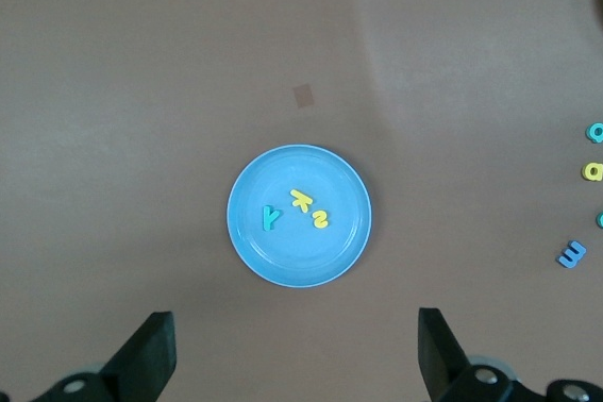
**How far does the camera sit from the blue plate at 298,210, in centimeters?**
Approx. 58.1 cm.

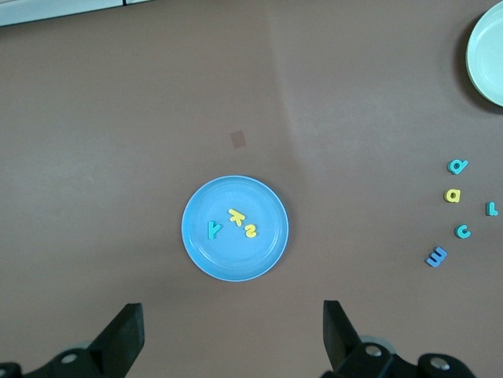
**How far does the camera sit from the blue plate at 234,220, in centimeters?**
Approx. 57.8 cm.

